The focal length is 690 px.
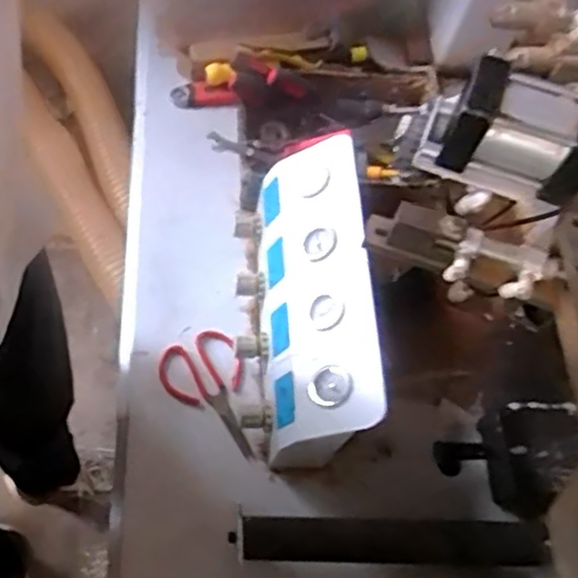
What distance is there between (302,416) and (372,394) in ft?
0.267

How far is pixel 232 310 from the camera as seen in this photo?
93.2cm

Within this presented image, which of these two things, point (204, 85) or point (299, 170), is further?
point (204, 85)

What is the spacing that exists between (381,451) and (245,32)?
0.682 metres

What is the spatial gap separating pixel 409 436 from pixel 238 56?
0.586 meters

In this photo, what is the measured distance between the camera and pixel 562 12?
85.4 cm

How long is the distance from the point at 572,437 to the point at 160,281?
54.7cm

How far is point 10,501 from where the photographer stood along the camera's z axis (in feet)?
4.049

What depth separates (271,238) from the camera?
873 millimetres

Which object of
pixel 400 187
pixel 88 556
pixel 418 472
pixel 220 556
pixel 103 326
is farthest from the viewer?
pixel 103 326

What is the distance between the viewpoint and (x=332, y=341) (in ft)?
2.513

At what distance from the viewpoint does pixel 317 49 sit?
1133 mm

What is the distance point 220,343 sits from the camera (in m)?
0.896

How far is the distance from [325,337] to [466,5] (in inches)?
25.00

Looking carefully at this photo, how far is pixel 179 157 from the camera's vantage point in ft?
3.515

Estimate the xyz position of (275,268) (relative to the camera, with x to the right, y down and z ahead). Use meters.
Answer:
(-0.023, -0.023, 0.856)

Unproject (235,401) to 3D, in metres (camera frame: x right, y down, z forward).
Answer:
(-0.072, 0.145, 0.869)

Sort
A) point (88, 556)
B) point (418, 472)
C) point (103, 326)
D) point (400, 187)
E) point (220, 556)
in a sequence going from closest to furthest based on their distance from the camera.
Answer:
point (220, 556) → point (418, 472) → point (400, 187) → point (88, 556) → point (103, 326)

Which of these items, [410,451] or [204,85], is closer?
[410,451]

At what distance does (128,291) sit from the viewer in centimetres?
94.1

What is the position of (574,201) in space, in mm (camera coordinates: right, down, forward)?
(245, -74, 677)

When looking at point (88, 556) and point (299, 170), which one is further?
point (88, 556)

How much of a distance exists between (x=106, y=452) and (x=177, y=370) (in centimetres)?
49.7
